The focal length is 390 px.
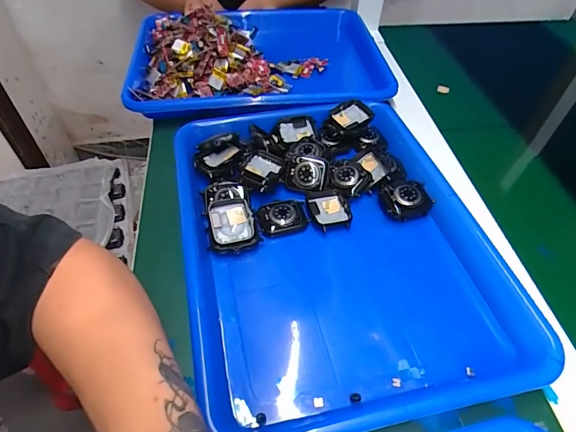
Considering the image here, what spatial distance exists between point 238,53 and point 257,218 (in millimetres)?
243

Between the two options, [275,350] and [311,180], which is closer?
[275,350]

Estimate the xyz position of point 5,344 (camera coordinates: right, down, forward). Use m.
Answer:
(-0.190, 0.086, 0.252)

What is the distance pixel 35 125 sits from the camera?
1134mm

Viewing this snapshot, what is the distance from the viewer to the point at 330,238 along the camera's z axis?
1.168ft

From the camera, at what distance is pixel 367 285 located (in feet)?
1.088

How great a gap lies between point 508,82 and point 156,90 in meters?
0.669

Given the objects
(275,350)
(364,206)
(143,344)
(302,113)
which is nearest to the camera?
(143,344)

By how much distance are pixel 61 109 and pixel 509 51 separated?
4.249 ft

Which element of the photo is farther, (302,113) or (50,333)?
(302,113)

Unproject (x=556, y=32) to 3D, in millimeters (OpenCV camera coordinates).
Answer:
(468, -320, 704)

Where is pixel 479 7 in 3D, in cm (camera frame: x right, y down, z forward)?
(57.1, -62.2, 119.8)

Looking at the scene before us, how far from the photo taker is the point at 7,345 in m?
0.253

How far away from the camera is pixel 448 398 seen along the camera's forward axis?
24.9 centimetres

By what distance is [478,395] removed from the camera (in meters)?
0.250

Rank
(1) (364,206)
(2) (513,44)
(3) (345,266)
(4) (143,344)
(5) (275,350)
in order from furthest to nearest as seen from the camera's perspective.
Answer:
(2) (513,44) > (1) (364,206) > (3) (345,266) > (5) (275,350) > (4) (143,344)

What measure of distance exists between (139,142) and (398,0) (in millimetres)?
992

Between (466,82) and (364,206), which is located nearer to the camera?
(364,206)

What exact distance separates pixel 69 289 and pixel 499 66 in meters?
0.813

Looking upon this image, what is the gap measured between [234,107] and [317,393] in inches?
12.46

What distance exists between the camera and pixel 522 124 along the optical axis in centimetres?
81.8

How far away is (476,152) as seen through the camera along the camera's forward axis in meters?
0.885

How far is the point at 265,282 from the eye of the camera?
1.078 feet
